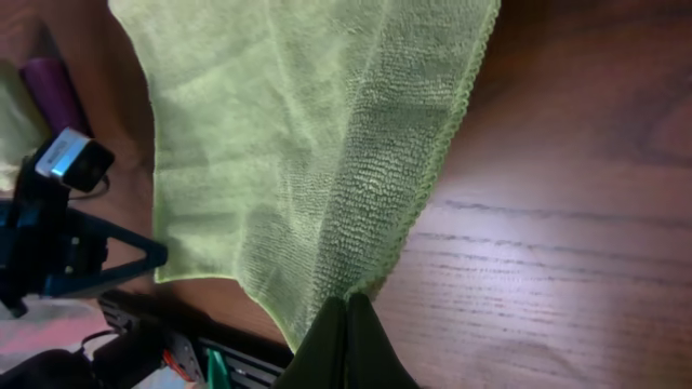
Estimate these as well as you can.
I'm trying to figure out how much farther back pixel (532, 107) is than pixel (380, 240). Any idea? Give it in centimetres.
Taking pixel (380, 240) as the reference, pixel (532, 107) is farther away by 4.5 cm.
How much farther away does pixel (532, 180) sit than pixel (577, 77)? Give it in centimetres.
The depth of pixel (532, 180) exceeds that of pixel (577, 77) by 2.3 cm.
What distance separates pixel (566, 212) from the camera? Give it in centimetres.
From the lens, pixel (566, 212) is about 16.0 cm away.
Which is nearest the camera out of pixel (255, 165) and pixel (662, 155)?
Between pixel (662, 155) and pixel (255, 165), the nearer to the camera turns out to be pixel (662, 155).
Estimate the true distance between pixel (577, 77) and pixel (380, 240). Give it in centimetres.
Going straight from pixel (577, 77) to pixel (380, 240) covers 10.9 cm.
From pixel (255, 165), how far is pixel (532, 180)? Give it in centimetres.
The distance from pixel (255, 165) to pixel (532, 180) is 17.3 cm.
